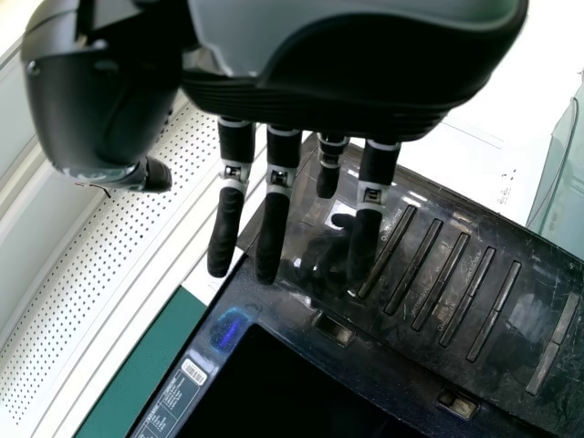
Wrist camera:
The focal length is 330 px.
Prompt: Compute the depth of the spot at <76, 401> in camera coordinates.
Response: 53.3 cm

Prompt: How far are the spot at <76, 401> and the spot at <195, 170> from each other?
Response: 60.2 cm

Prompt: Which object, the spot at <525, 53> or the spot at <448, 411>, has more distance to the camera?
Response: The spot at <525, 53>

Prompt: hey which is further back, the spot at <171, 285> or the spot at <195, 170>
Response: The spot at <195, 170>

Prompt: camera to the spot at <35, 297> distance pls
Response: 64.8 cm

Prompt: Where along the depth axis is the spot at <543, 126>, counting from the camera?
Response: 56.4 cm

